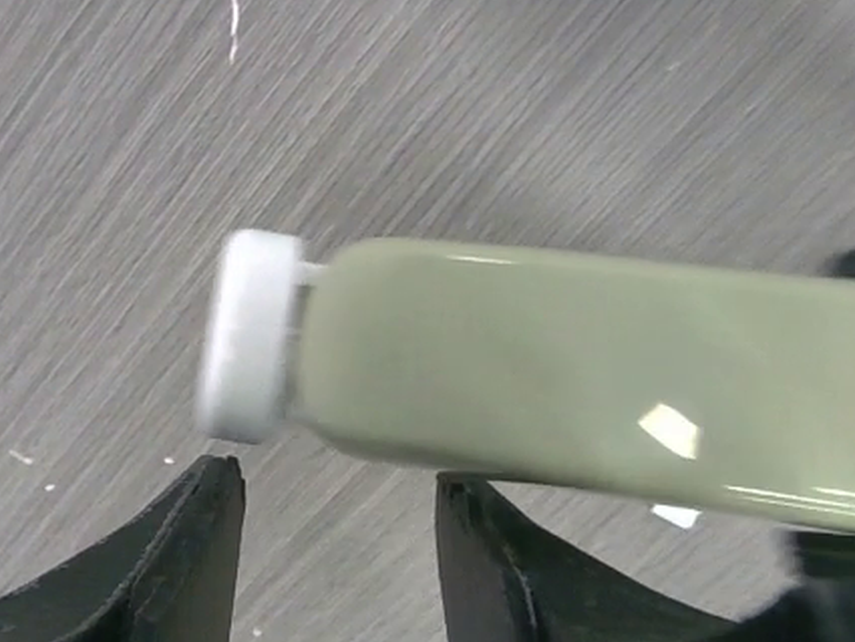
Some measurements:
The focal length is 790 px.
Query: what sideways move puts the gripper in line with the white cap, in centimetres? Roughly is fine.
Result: 1 cm to the left.
